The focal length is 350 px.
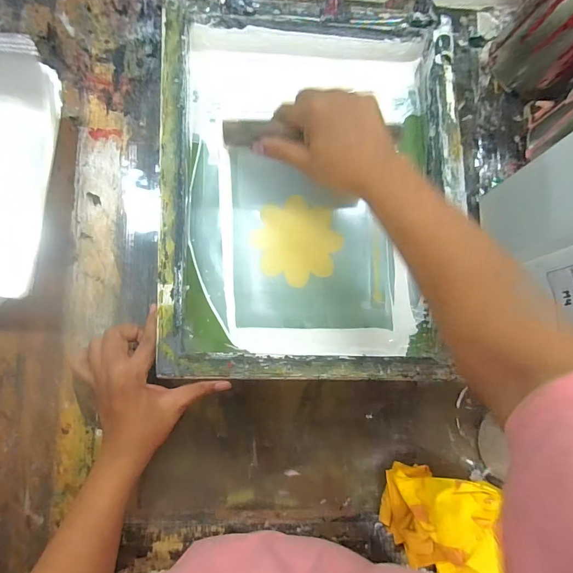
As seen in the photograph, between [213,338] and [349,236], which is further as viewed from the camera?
[349,236]

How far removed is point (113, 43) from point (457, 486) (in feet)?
2.245

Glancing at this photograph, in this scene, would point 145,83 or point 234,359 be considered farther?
point 145,83

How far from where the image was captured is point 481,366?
0.297 meters

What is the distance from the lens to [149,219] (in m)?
0.424

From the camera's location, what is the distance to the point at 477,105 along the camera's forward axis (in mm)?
521

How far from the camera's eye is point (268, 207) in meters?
0.443

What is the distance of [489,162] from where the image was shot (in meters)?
0.511

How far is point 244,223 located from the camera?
0.434 meters

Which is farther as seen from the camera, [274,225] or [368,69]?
[368,69]

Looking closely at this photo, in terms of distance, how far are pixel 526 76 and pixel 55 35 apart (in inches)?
23.94

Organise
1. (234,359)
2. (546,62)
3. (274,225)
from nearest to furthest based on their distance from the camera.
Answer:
(234,359) → (274,225) → (546,62)

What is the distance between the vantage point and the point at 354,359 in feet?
1.244

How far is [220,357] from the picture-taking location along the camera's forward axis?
357 millimetres

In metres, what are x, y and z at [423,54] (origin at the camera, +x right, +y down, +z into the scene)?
(0.168, -0.286, 0.496)

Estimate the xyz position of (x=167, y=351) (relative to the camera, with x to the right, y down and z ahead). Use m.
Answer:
(-0.127, 0.070, 0.349)

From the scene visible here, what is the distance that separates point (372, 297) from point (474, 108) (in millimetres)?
297

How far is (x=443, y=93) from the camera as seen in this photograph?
468 millimetres

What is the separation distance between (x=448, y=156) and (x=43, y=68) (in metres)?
0.463

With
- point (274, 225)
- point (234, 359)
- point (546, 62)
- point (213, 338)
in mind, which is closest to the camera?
point (234, 359)

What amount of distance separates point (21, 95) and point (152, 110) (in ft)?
0.461

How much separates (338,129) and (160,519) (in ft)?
1.479

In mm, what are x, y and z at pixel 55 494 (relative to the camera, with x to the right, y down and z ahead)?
(-262, 235, 342)
